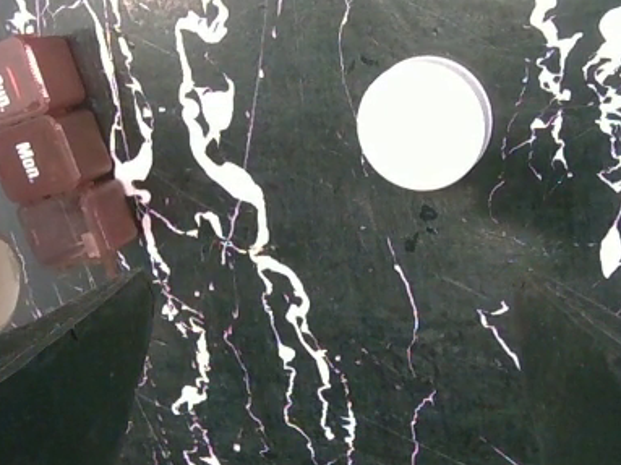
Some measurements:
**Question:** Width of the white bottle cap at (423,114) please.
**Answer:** ~4.0 centimetres

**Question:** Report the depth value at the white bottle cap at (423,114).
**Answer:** ~18.7 centimetres

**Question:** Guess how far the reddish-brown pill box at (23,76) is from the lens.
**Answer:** ~22.2 centimetres

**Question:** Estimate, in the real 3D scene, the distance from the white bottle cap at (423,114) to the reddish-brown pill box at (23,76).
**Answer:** ~14.1 centimetres

